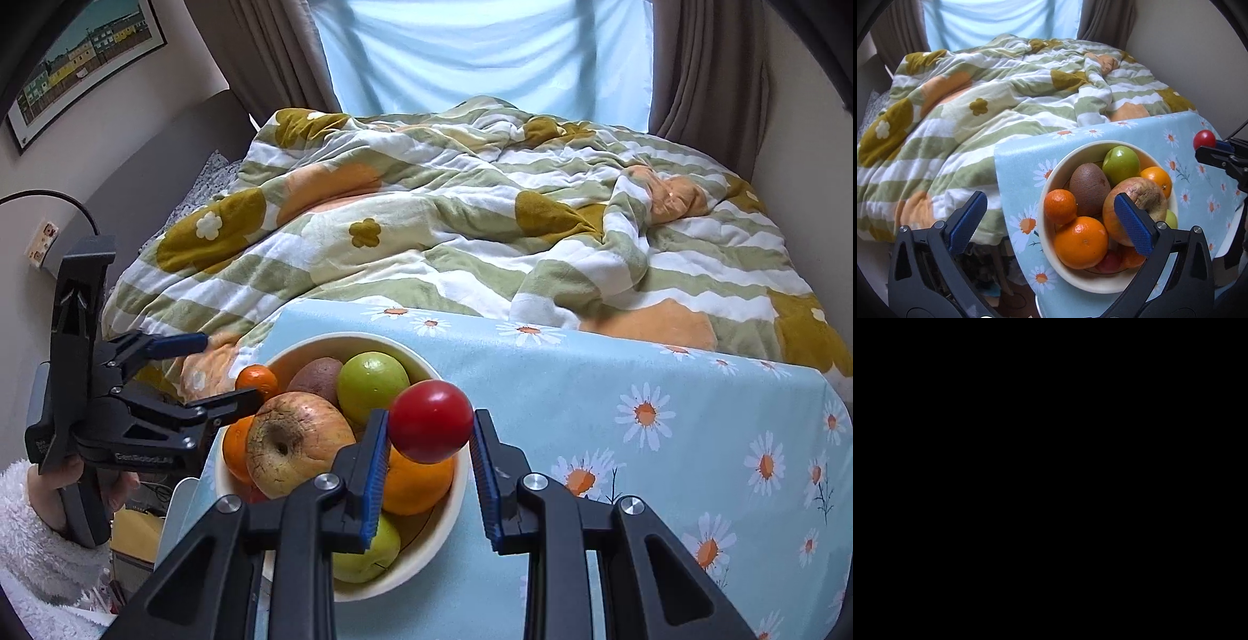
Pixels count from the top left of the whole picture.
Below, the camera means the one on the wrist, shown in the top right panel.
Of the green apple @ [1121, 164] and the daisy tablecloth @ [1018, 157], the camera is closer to the green apple.
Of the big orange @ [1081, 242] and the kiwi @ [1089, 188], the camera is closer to the big orange.
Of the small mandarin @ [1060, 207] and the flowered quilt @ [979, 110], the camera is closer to the small mandarin.
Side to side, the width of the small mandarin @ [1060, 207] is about 3.3 centimetres.
